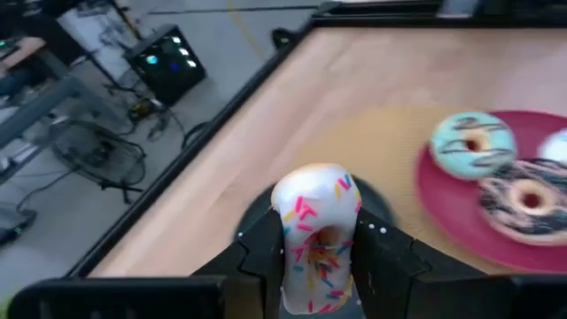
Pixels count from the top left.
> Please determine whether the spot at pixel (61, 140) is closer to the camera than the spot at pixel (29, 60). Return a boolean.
False
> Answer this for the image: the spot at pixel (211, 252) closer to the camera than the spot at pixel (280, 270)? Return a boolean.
False
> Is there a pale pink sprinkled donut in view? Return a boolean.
True
